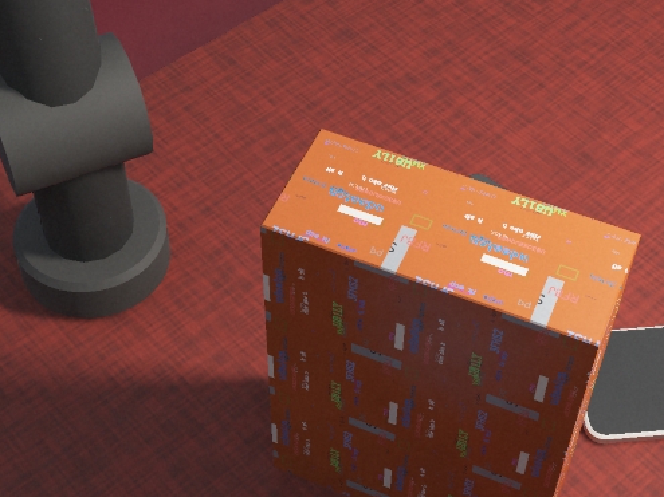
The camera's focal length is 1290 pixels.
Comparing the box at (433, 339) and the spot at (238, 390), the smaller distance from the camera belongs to the box at (433, 339).
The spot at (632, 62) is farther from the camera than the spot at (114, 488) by 21.3 centimetres.
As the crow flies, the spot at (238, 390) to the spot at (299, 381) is 12.4 centimetres.
